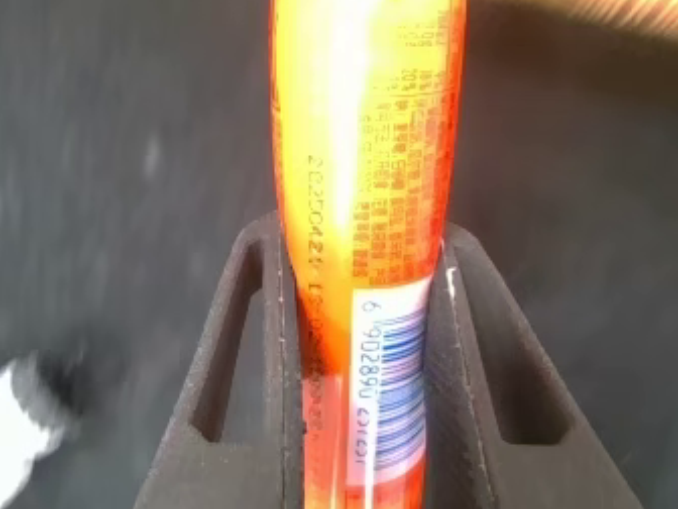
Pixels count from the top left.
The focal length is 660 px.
Measured from the camera, is the spot at pixel (616, 421) farther than the spot at pixel (337, 451)?
Yes.
Please report how much more distance separates the camera from the spot at pixel (53, 425) than from the spot at pixel (202, 394). [centimetres] Digits only.
11
How far away does the spot at pixel (442, 372) sit from the point where this was shot, in centimetres? Digits only.
11
What's the 3D distance the spot at pixel (337, 451) to the spot at pixel (616, 421), in centimetres? Digits only.
14
Measure how far the spot at pixel (442, 372) and the spot at pixel (53, 425) are from each other. [centimetres] Digits only.
14
Along the viewing direction, how far away is the spot at pixel (444, 57), in centimetres? Digits only.
10
From the viewpoint of this shot, is the spot at pixel (285, 477) under 6 cm away?
No.
how far is it the spot at pixel (444, 57) to the spot at pixel (285, 477)
[centimetres] Digits only.
6
